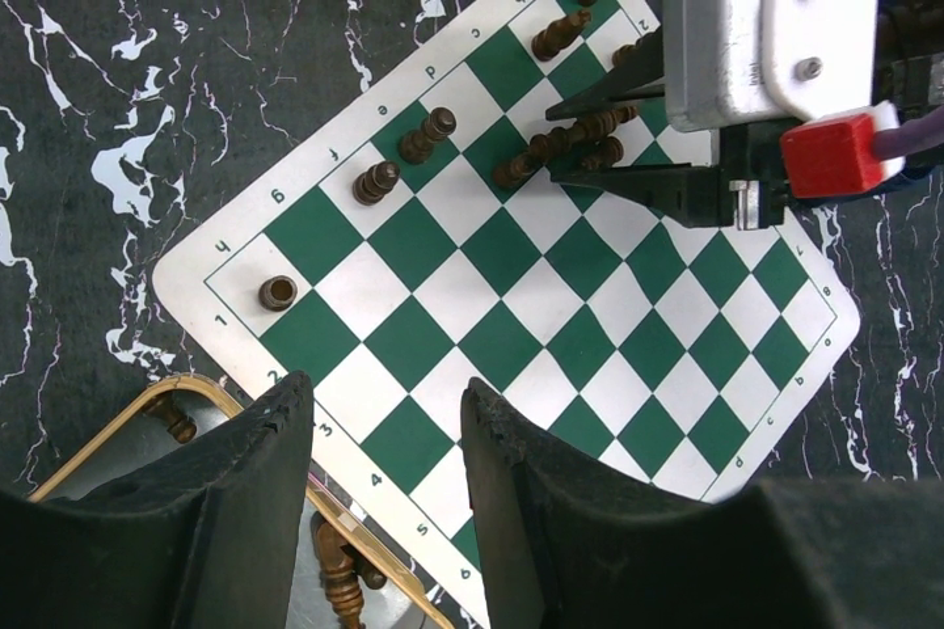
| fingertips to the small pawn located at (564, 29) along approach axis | 9.0 inches |
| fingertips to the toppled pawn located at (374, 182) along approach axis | 5.4 inches |
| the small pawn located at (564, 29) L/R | right |
